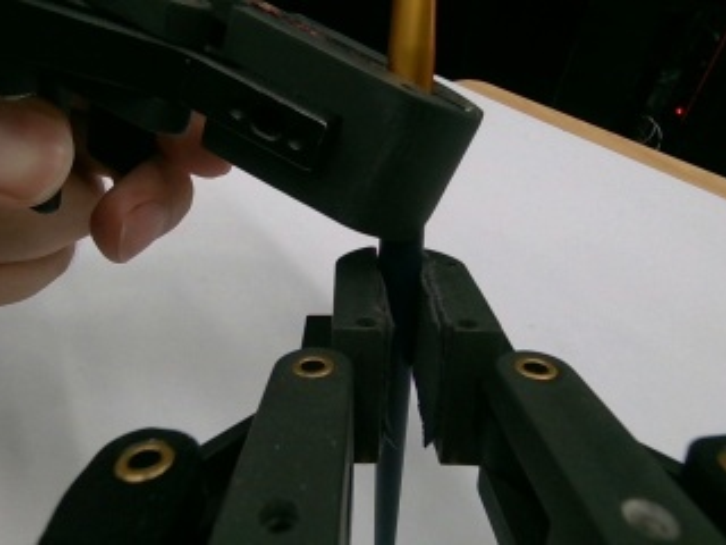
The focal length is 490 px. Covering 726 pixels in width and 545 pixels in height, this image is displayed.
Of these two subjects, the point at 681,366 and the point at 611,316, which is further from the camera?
the point at 611,316

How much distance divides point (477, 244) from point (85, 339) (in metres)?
0.21

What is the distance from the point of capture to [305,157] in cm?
9.1

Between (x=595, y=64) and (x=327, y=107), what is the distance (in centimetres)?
154.5

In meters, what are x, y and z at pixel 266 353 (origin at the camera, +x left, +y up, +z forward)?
(0.042, -0.035, 0.212)

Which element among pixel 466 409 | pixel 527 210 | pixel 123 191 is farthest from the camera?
pixel 527 210

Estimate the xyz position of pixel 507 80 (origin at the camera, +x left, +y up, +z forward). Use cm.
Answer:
(-41.7, 55.7, 143.6)

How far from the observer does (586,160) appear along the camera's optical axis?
40.5cm

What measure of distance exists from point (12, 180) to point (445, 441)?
0.09m

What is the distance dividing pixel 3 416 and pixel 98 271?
0.282 feet

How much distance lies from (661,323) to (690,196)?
171 mm

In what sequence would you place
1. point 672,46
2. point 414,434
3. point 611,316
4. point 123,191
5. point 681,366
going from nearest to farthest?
1. point 123,191
2. point 414,434
3. point 681,366
4. point 611,316
5. point 672,46

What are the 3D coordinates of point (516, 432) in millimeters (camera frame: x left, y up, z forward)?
(-20, -21, 64)

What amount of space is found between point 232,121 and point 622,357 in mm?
209

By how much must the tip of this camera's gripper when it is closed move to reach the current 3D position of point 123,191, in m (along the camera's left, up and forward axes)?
(0.065, 0.026, 0.007)

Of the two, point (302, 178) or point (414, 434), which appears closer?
point (302, 178)

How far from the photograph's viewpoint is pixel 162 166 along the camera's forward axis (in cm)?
12.8

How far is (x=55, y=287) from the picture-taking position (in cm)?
23.2

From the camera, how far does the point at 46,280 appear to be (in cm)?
14.1

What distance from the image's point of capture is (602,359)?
0.738ft

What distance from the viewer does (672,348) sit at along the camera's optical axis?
235 mm

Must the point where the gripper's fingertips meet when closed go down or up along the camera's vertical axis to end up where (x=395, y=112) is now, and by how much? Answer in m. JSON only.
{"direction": "up", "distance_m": 0.034}

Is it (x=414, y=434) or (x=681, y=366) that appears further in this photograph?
(x=681, y=366)

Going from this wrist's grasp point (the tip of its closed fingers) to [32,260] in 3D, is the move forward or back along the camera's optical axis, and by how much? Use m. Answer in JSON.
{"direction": "forward", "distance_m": 0.021}

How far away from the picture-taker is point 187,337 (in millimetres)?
215

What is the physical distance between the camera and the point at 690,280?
0.28 metres

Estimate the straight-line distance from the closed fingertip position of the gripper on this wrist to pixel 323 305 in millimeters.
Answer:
130
